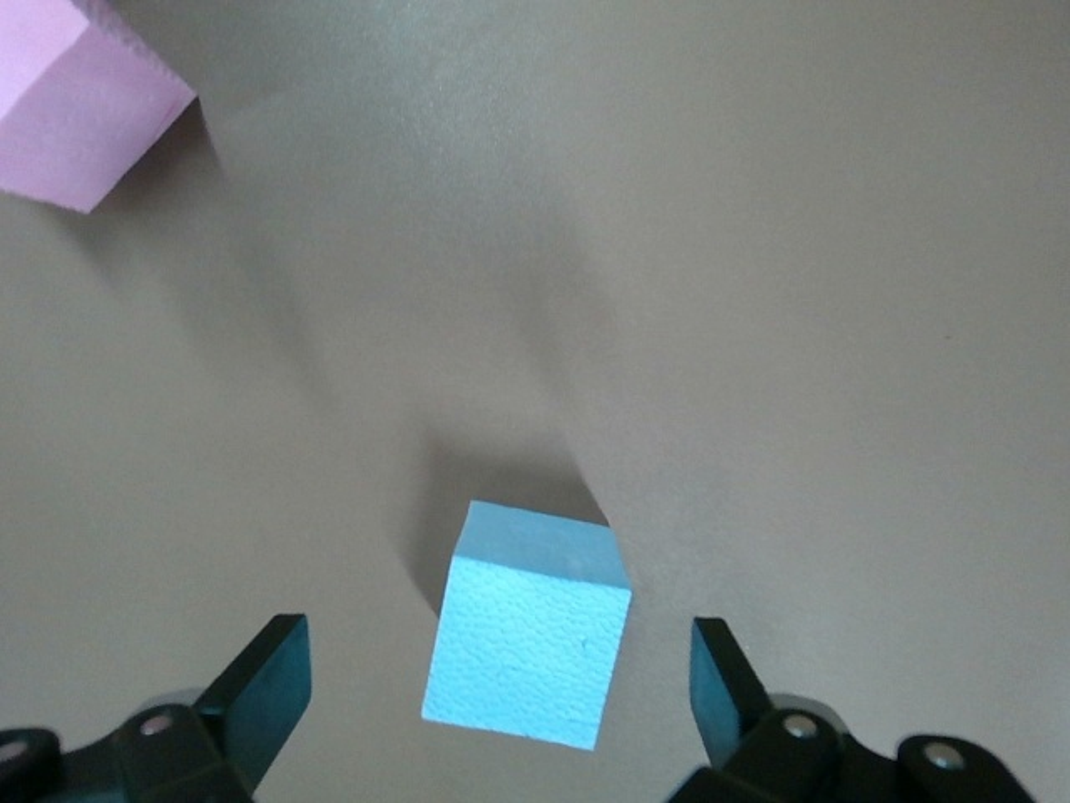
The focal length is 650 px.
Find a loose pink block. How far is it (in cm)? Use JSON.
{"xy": [76, 101], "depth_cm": 20.2}
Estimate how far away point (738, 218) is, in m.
0.251
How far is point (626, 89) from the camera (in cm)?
24.4
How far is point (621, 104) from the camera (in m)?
0.245
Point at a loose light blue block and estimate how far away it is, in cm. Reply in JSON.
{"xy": [527, 643], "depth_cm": 21.2}
